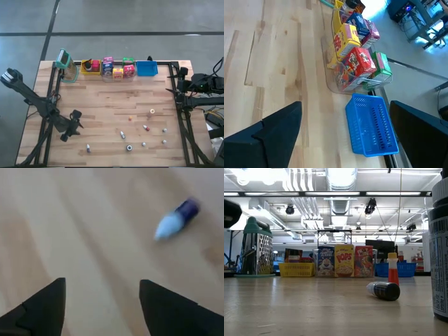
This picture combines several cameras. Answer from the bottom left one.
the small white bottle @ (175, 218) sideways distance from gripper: 7.0 centimetres to the right
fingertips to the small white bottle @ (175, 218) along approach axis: 8.3 centimetres
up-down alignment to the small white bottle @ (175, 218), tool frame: 2.1 centimetres up
